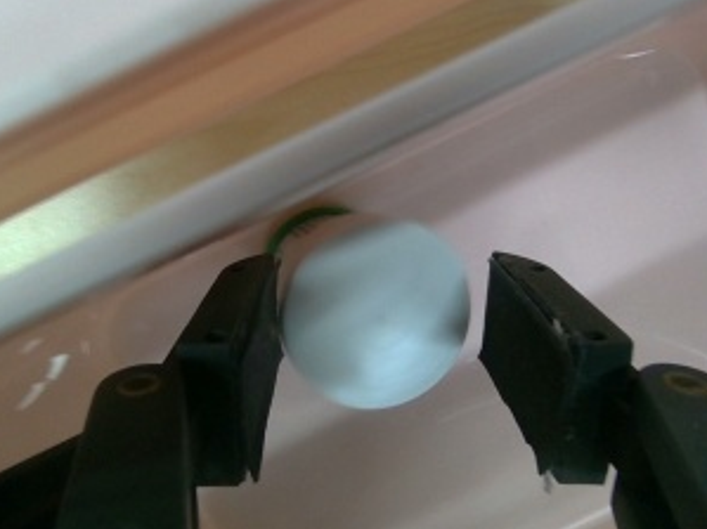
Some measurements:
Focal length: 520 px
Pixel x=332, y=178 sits 0.152 meters from the camera.
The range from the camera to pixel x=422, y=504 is 0.177 meters.
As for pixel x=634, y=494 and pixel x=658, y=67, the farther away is pixel x=658, y=67.
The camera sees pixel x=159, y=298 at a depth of 0.155 meters.
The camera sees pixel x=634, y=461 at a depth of 0.070 meters.
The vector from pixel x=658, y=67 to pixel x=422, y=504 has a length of 0.160 meters.
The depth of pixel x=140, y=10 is 0.141 meters.
